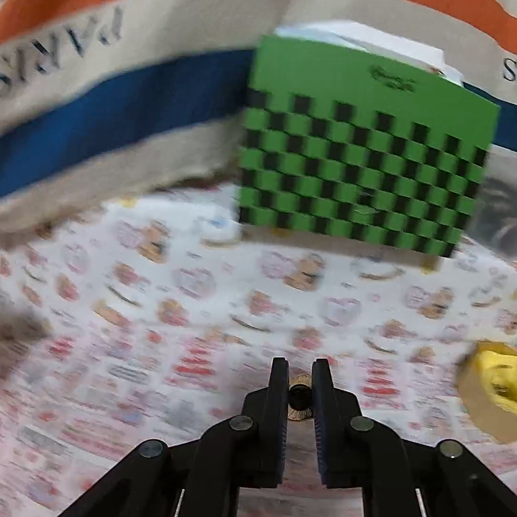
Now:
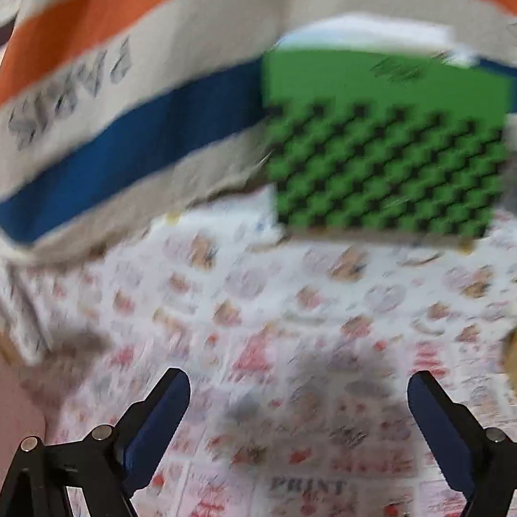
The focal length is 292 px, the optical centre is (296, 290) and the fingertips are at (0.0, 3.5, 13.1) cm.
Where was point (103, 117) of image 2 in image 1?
[82, 81]
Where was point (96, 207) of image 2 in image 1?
[54, 177]
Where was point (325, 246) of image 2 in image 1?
[282, 250]
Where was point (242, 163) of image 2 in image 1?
[209, 155]
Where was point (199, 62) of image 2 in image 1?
[190, 40]
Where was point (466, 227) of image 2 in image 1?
[432, 245]
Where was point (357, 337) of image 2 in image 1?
[307, 349]
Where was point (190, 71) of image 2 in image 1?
[180, 48]
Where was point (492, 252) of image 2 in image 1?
[453, 274]
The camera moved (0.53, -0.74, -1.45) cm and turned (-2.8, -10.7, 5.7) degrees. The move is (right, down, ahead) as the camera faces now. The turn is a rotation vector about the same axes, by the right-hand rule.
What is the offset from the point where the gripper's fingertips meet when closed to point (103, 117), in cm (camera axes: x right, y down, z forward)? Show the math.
Same point in image 1: (82, 81)
Lens distortion: too large to triangulate
Estimated depth ≈ 16.8 cm
Right of the camera ≈ -15.7 cm
Down from the camera ≈ -14.1 cm
Offset = (right, down, depth) - fingertips = (-15.7, -14.1, 16.8) - (0.0, 3.5, 13.1) = (-15.7, -17.6, 3.7) cm
Is that point where the fingertips would close? no
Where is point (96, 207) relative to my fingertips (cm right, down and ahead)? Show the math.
Same point in image 1: (54, 177)
Lens distortion: too large to triangulate
Estimated depth ≈ 20.9 cm
Right of the camera ≈ -17.9 cm
Down from the camera ≈ -7.5 cm
Offset = (right, down, depth) - fingertips = (-17.9, -7.5, 20.9) - (0.0, 3.5, 13.1) = (-17.9, -11.0, 7.8) cm
Is that point where the fingertips would close? no
